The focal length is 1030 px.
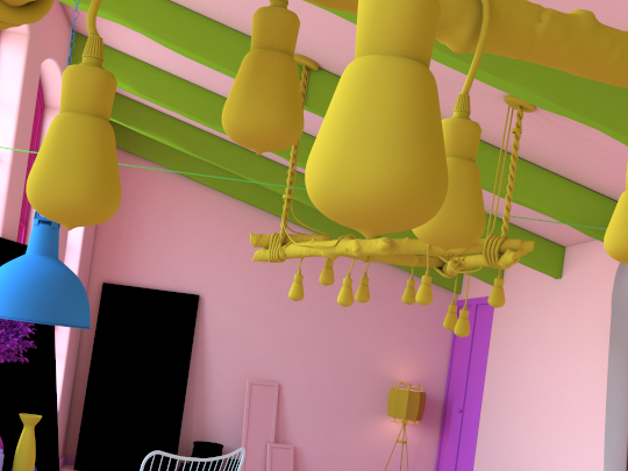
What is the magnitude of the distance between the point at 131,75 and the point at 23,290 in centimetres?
464

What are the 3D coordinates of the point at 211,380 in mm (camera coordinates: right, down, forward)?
(-1243, 1754, 12362)

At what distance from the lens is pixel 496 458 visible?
10.2 m

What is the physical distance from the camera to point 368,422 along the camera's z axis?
1252 cm

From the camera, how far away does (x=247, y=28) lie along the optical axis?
6.85 metres

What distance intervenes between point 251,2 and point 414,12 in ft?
18.9

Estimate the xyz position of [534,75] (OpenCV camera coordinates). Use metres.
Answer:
(1.06, -0.77, 5.06)

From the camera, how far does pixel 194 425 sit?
484 inches

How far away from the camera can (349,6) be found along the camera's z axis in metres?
1.39

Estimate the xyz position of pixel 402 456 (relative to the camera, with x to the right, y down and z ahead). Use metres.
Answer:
(1.10, 2.72, 12.53)

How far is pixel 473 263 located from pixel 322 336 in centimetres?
638

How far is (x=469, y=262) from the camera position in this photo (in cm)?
637

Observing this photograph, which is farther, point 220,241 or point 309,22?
point 220,241

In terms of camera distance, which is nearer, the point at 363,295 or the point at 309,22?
the point at 309,22

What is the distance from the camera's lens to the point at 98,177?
3.64ft

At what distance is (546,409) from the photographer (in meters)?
8.98

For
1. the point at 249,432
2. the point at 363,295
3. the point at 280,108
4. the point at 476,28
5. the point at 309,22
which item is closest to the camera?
the point at 280,108

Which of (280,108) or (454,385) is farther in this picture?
(454,385)

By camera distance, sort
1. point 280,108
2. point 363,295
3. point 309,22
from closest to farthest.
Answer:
point 280,108 < point 309,22 < point 363,295

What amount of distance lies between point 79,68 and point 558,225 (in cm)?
770

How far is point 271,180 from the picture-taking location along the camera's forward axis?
1078 centimetres

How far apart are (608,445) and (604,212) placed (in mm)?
1604

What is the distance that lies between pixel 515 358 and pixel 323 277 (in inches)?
153
